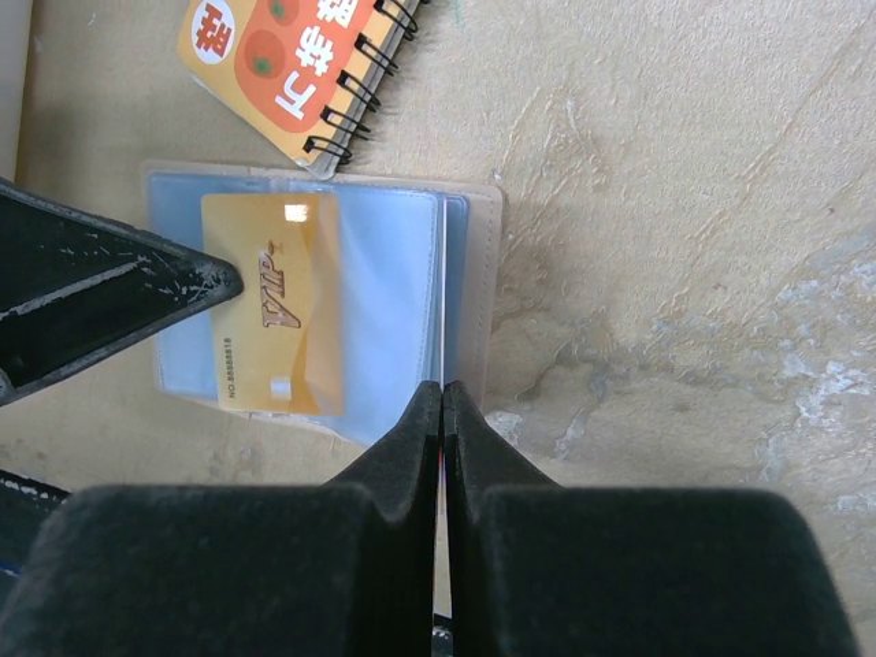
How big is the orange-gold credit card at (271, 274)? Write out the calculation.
True size ≈ 8.4 cm
Endpoints: (270, 195), (275, 412)
Size in pixels = √((275 - 270)² + (412 - 195)²) = 217 px
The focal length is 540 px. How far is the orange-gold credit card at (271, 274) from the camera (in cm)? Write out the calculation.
Distance = focal length · true size / size in pixels = 540 · 8.4 / 217 = 20.9 cm
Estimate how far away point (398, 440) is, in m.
0.100
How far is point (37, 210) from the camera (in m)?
0.163
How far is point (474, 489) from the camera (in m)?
0.076
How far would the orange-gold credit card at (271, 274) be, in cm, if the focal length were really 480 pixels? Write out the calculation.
Distance = focal length · true size / size in pixels = 480 · 8.4 / 217 = 18.6 cm
